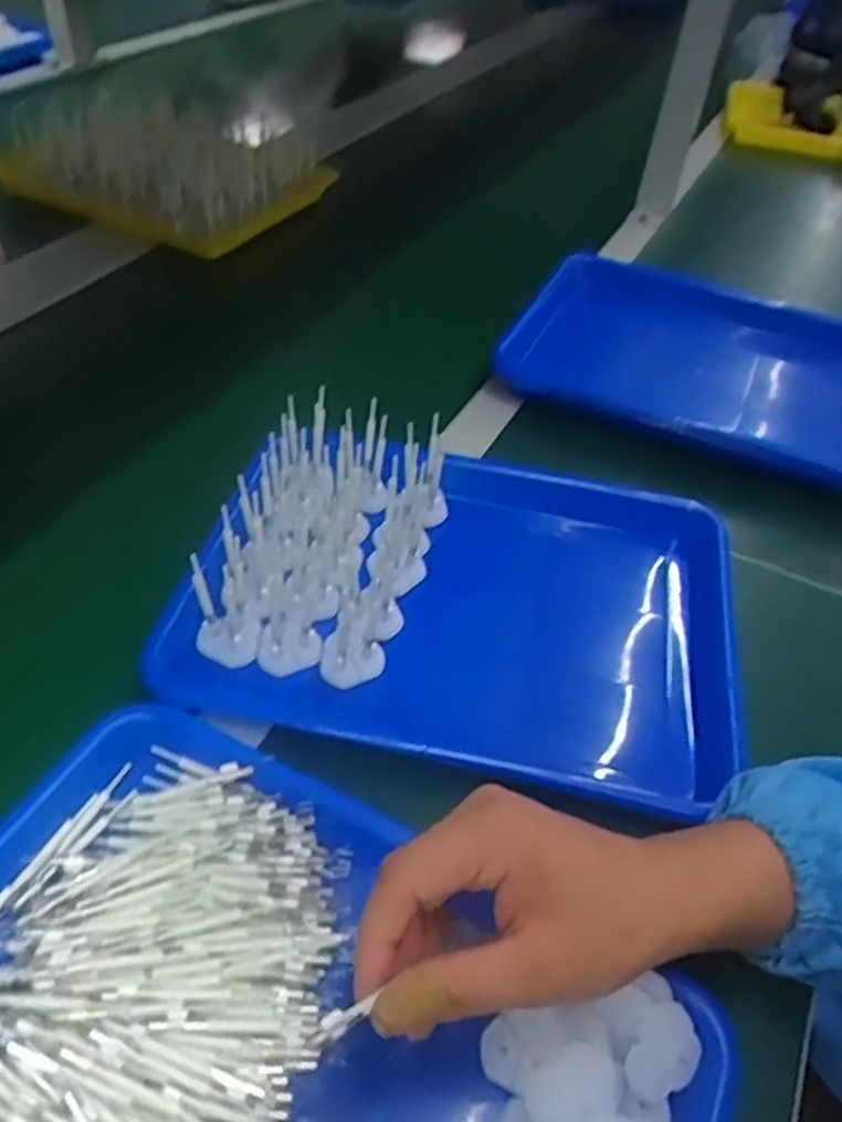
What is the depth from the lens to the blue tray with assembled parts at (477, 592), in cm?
55.1
